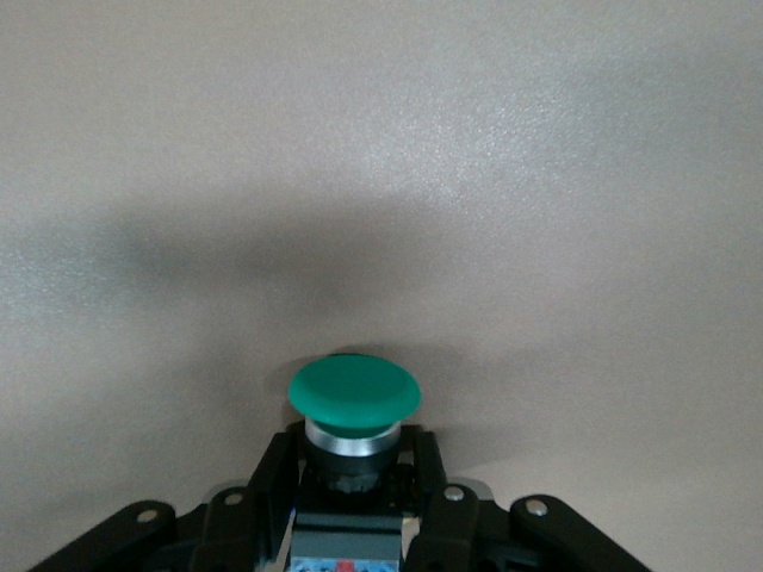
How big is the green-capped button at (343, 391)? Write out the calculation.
Actual size: about 3.7 cm
Edges: (289, 391), (419, 391)
Size in the image = 419 - 289 = 130 px
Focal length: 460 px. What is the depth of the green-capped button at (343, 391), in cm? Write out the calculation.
Depth = focal length * actual size / size in the image = 460 * 3.7 / 130 = 13.1 cm
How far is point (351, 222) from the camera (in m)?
0.14
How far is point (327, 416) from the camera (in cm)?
12.4
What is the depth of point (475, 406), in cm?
15.5
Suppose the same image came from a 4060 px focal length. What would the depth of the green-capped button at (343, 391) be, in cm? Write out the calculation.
Depth = focal length * actual size / size in the image = 4060 * 3.7 / 130 = 115.6 cm
